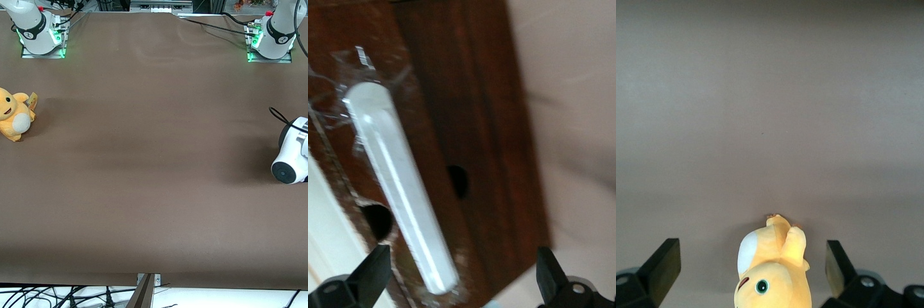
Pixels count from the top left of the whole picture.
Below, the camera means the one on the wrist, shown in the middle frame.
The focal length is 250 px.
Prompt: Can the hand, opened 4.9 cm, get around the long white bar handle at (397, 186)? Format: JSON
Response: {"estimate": true}

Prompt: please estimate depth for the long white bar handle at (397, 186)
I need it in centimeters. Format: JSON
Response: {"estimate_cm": 20.8}

